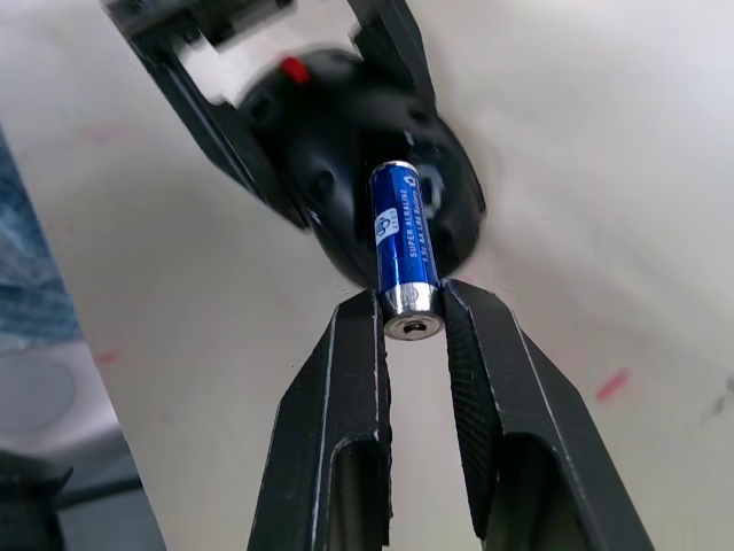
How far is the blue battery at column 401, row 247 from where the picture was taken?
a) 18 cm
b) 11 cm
b)
